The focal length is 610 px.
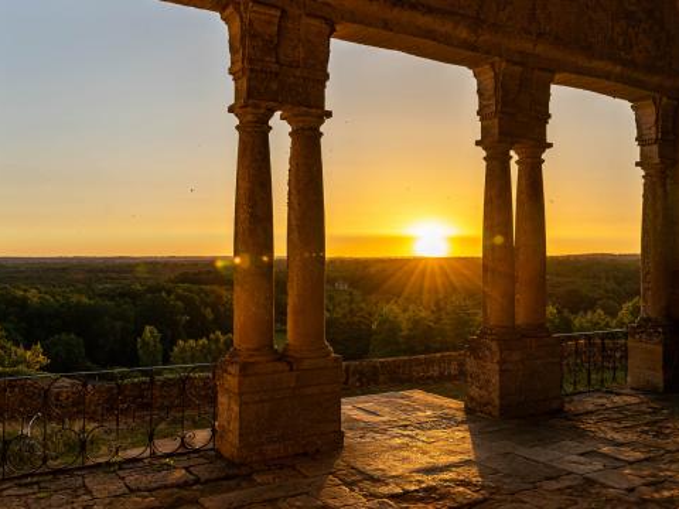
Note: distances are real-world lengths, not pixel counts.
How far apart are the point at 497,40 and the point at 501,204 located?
7.19ft

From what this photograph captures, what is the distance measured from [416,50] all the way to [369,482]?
211 inches

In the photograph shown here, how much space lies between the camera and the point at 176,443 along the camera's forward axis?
6975mm

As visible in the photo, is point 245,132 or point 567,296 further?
point 567,296

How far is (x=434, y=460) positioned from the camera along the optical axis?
6.56 meters

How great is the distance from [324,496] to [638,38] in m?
8.47

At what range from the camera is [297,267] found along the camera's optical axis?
23.0 ft

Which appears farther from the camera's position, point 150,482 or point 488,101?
point 488,101

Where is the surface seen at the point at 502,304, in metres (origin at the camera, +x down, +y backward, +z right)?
(0.70, -8.60, 2.29)

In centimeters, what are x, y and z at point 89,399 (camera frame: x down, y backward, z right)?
(357, -1502, -615)

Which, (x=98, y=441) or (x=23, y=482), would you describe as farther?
(x=98, y=441)

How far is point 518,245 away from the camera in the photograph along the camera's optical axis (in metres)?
8.95

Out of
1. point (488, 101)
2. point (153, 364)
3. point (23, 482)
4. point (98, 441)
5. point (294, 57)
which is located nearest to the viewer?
point (23, 482)

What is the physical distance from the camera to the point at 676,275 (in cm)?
1052

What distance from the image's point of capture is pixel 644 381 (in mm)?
10314

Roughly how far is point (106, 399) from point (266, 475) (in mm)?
10592

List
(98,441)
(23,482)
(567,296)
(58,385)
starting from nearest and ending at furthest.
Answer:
(23,482) < (98,441) < (58,385) < (567,296)

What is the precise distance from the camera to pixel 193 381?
16.4 metres

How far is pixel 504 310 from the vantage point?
859 cm

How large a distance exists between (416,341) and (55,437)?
23979 mm

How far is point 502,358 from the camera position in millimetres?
8287

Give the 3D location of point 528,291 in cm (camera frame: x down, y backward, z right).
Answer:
(54, -888, 273)

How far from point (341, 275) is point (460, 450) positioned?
6412 centimetres
